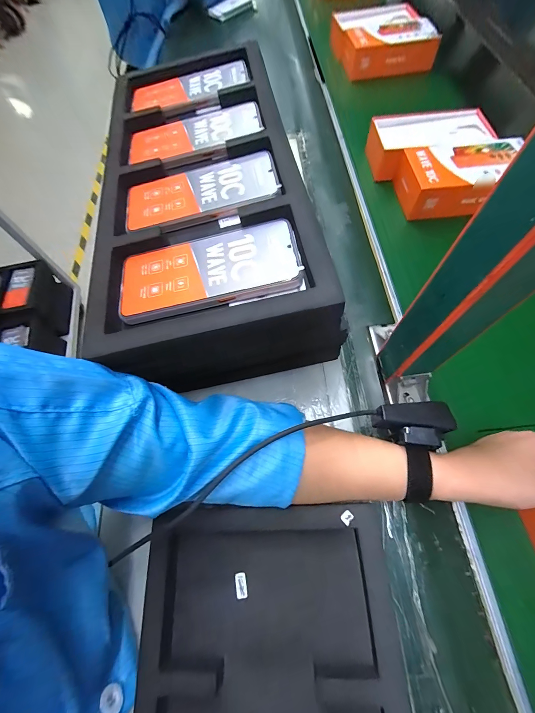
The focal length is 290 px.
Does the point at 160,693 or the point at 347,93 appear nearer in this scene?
the point at 160,693

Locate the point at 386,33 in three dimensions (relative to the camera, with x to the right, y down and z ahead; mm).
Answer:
(255, -695, 617)

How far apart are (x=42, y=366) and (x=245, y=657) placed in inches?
11.87

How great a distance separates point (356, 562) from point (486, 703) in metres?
0.142

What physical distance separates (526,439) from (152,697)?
38.7cm

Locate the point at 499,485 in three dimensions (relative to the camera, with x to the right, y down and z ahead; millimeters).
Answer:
(195, 109, 241)

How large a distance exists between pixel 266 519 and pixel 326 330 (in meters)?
0.193

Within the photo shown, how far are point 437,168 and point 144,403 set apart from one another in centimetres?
51.9

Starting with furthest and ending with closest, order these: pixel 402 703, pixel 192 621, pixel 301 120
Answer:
1. pixel 301 120
2. pixel 192 621
3. pixel 402 703

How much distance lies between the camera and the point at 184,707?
238 millimetres

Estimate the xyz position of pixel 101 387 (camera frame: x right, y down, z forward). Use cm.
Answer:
(-12.8, 2.4, 22.2)

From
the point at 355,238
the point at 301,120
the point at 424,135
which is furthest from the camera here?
the point at 301,120

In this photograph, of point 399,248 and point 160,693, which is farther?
point 399,248

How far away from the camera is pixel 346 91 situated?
2.286 feet

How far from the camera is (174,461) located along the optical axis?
24.4 centimetres

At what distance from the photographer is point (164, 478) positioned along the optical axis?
24.3cm

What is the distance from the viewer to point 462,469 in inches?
9.97

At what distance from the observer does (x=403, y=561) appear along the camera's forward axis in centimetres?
28.0

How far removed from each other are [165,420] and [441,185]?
0.496 m

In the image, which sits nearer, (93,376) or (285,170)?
(93,376)

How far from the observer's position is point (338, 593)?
10.21 inches

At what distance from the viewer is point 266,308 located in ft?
0.748

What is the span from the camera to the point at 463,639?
255 millimetres
